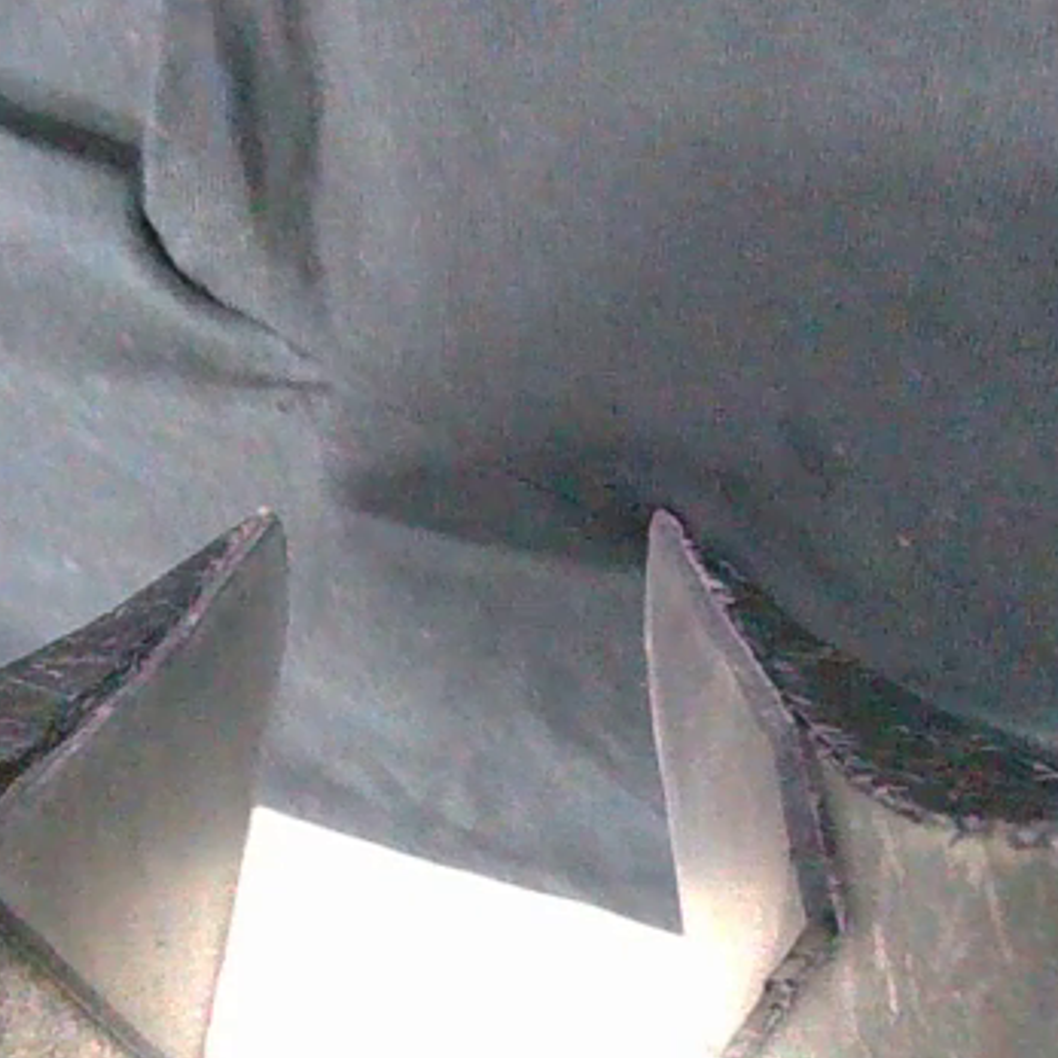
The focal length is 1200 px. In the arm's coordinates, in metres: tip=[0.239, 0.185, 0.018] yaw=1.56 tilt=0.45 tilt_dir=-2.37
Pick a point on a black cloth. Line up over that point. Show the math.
Black cloth: pixel (864, 123)
Where the gripper would land: (488, 506)
Error right in the image: about 0.039 m
Error up in the image: about 0.055 m
Image right, in the arm's axes = (cos(yaw), sin(yaw)) = (cos(1.56), sin(1.56)) = (0.011, 1.000)
Image up, in the arm's axes = (-sin(yaw), cos(yaw)) = (-1.000, 0.011)
Move = error right * image right + error up * image up = 0.039 * (0.011, 1.000) + 0.055 * (-1.000, 0.011) = (-0.055, 0.040) m
Goal = tip + move = (0.239, 0.185) + (-0.055, 0.040) = (0.184, 0.225) m
Length of the move = sqrt((-0.055)^2 + 0.040^2) = 0.068 m
Lined up before moving (within 0.02 m)? 0.068 >= 0.02, so no
